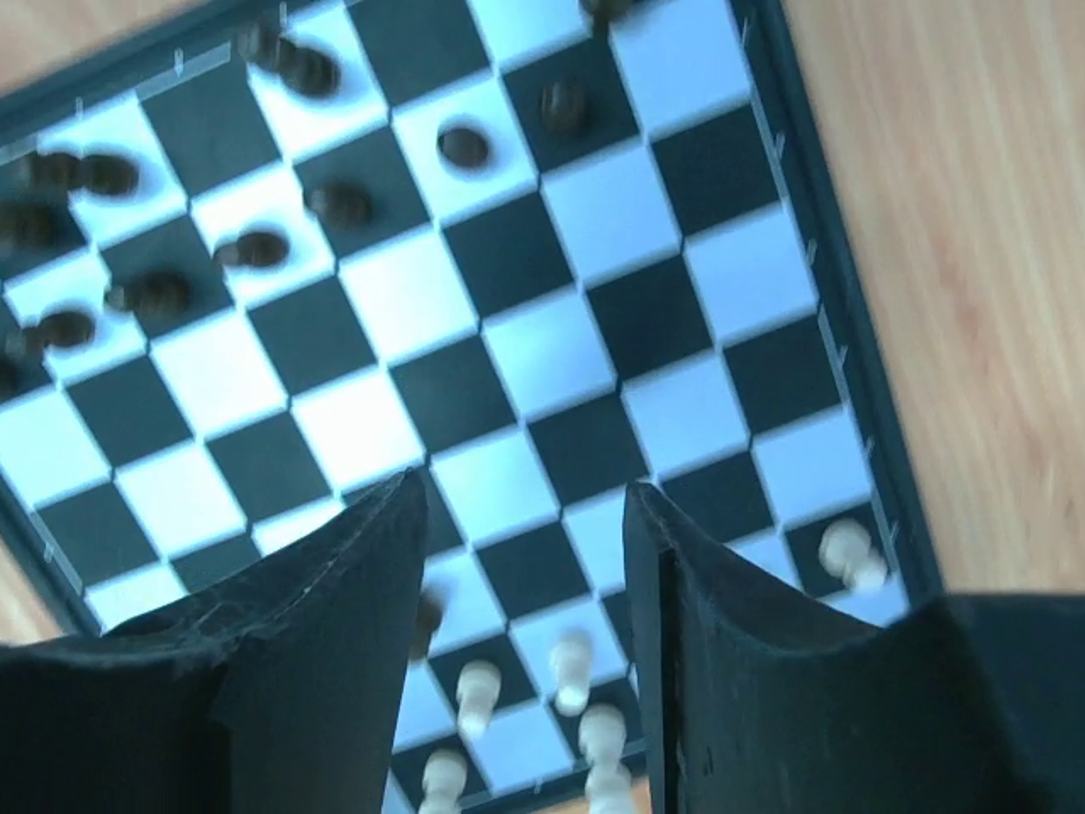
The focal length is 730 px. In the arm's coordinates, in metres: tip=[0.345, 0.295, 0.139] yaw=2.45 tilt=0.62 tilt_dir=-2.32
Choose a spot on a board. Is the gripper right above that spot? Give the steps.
Board: pixel (575, 329)
Where the gripper would land: (523, 379)
Gap right in the image ≈ 0.018 m
Gap up in the image ≈ 0.017 m
Image right, in the arm's axes = (cos(yaw), sin(yaw)) = (cos(2.45), sin(2.45)) = (-0.770, 0.638)
Image up, in the arm's axes = (-sin(yaw), cos(yaw)) = (-0.638, -0.770)
Move = gap right × image right + gap up × image up = 0.018 × (-0.770, 0.638) + 0.017 × (-0.638, -0.770) = (-0.025, -0.002) m
New position = tip + move = (0.345, 0.295) + (-0.025, -0.002) = (0.320, 0.293) m
Distance to move = √((-0.025)² + (-0.002)²) = 0.025 m
Lined up (within 0.02 m)? 0.025 ≥ 0.02, so no
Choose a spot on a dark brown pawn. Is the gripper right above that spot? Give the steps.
Dark brown pawn: pixel (65, 329)
Where the gripper would land: (523, 379)
Gap right in the image ≈ -0.147 m
Gap up in the image ≈ 0.021 m
Image right, in the arm's axes = (cos(yaw), sin(yaw)) = (cos(2.45), sin(2.45)) = (-0.770, 0.638)
Image up, in the arm's axes = (-sin(yaw), cos(yaw)) = (-0.638, -0.770)
Move = gap right × image right + gap up × image up = -0.147 × (-0.770, 0.638) + 0.021 × (-0.638, -0.770) = (0.100, -0.110) m
New position = tip + move = (0.345, 0.295) + (0.100, -0.110) = (0.445, 0.185) m
Distance to move = √(0.100² + (-0.110)²) = 0.149 m
Lined up (within 0.02 m)? 0.149 ≥ 0.02, so no
